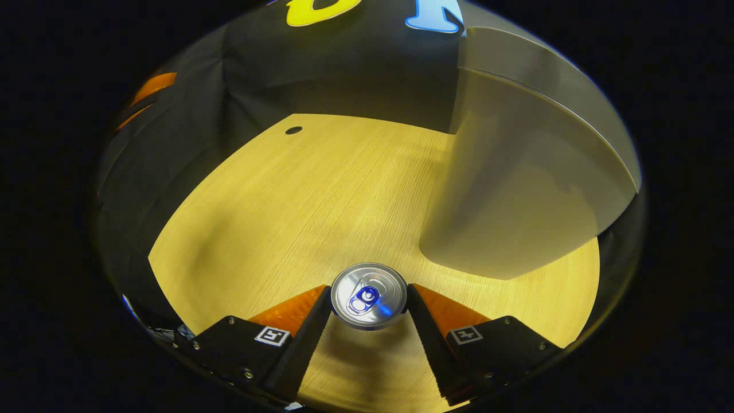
Query: Give me the range from the camera to pixel (452,245). I need it in mm. No need to be exact. Just the number.
Result: 171
Query: At what distance from the camera does pixel (460,145) appear in mm? No need to be exact. Just the number.
Result: 105
Query: In terms of distance to the camera, which is greater: pixel (358,134) or pixel (281,108)?
Result: pixel (281,108)
Query: I'd like to know the distance between pixel (358,134) and pixel (452,245). I need it in mm. No need to be exact. Just the number.
Result: 379
Query: Compute the depth difference, pixel (296,213) minus pixel (412,281). I need it in mm. No need to be exact. Just the number.
Result: 74
Query: Tell me the distance from the viewpoint to pixel (308,126). I need it in mm. No need to be exact. Just the number.
Result: 481
